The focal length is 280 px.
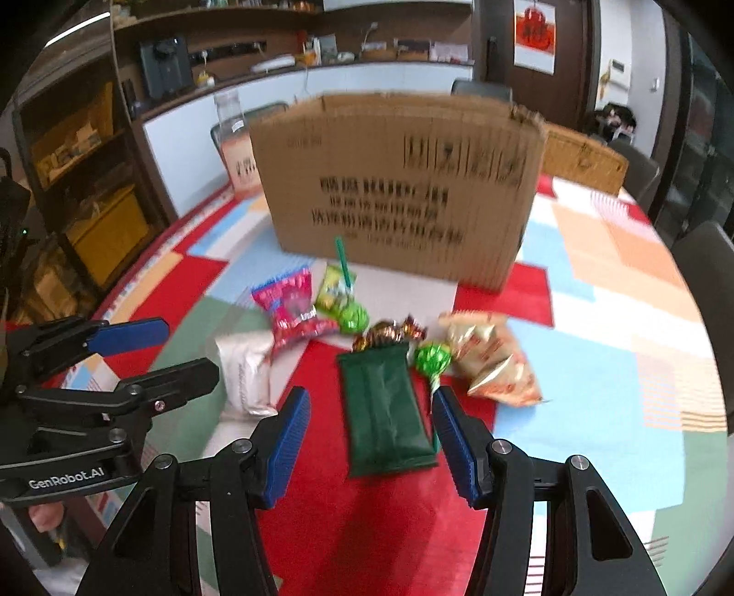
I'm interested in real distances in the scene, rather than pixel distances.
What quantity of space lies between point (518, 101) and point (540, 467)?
257.9 centimetres

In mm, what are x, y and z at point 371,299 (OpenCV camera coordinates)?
(0, -14, 247)

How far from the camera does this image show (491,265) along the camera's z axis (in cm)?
21.7

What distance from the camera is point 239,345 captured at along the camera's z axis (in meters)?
0.172

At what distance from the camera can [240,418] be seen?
182 millimetres

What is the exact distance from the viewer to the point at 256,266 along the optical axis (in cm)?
29.1

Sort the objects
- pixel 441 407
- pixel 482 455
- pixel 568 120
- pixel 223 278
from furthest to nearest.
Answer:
pixel 568 120
pixel 223 278
pixel 441 407
pixel 482 455

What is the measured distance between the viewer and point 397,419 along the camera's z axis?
16.8 cm

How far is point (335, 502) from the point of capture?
0.476 feet

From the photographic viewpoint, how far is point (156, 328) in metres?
0.144

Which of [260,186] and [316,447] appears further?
[260,186]

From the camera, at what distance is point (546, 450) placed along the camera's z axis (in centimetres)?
15.1

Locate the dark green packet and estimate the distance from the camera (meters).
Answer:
(386, 413), 0.172 meters

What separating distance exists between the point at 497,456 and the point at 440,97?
12.57 inches

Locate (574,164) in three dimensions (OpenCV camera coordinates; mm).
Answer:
(402, -299, 392)

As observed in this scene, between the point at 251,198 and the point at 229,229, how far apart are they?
93mm

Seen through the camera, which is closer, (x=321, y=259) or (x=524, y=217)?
(x=524, y=217)

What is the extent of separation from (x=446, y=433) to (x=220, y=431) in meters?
0.169
